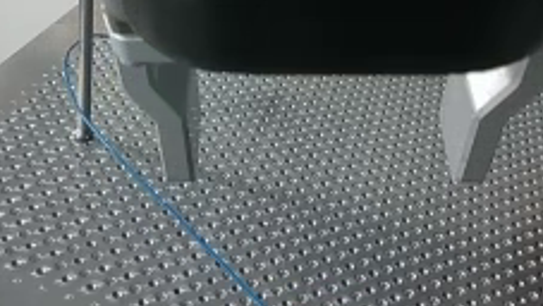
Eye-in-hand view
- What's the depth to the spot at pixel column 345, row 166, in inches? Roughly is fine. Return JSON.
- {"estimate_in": 28}
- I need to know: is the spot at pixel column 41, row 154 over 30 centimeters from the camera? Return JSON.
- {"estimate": true}
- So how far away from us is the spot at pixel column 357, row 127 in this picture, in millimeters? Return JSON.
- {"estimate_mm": 774}
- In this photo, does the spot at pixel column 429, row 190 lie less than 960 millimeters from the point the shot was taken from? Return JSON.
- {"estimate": true}
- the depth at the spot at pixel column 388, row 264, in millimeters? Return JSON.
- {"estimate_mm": 609}
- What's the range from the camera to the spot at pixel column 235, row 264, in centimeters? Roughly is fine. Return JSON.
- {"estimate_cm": 58}
